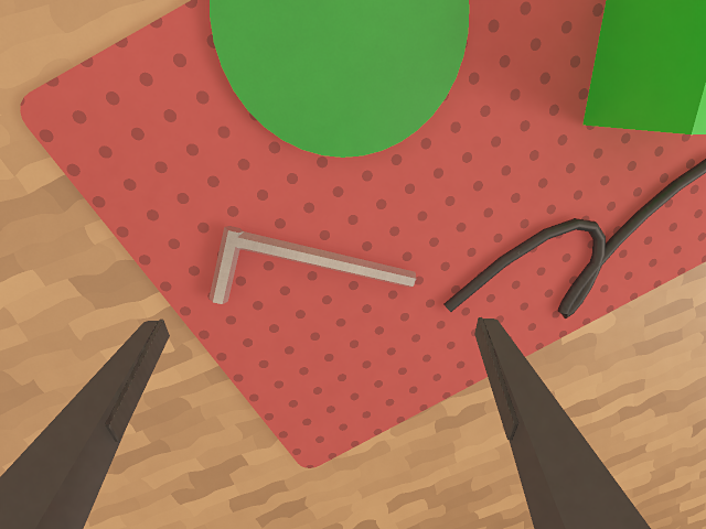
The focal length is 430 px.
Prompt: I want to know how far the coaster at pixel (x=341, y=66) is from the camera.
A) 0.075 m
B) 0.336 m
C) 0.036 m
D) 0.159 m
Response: D

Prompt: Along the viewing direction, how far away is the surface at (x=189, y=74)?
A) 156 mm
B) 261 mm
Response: A

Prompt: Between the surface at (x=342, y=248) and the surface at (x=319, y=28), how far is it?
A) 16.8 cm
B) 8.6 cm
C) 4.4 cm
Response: B

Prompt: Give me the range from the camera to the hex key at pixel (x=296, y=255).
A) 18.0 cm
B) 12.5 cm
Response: A

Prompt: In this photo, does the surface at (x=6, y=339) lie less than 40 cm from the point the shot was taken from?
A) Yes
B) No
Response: A

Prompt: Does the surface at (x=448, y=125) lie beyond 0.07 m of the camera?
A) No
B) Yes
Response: B

